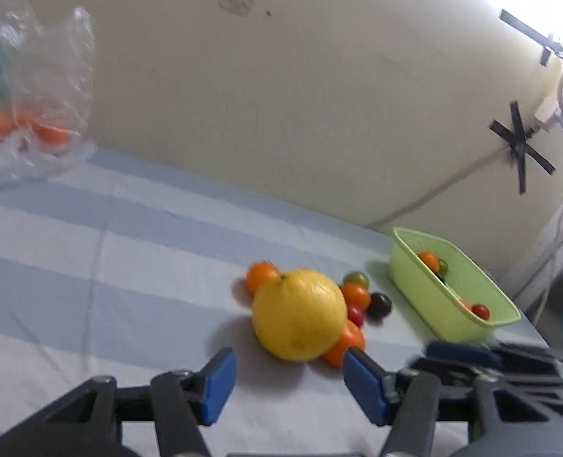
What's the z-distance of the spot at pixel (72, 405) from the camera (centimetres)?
7.4 cm
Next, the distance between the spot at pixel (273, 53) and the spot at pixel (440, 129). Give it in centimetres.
26.9 cm
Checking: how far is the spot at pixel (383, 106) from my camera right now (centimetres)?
45.0 cm
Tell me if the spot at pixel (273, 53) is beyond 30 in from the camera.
No
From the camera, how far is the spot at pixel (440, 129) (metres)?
0.483 m
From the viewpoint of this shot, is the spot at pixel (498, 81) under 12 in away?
No
